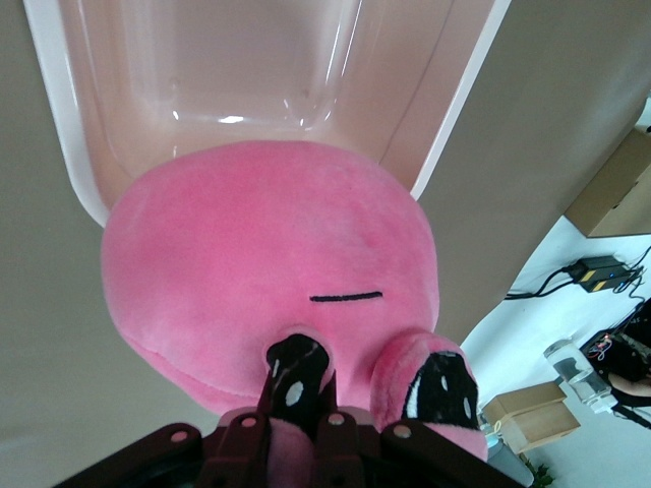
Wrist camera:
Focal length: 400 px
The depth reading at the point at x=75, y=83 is 18.9 centimeters.
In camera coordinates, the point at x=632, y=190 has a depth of 56.4 centimeters.
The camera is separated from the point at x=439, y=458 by 9.7 centimeters.
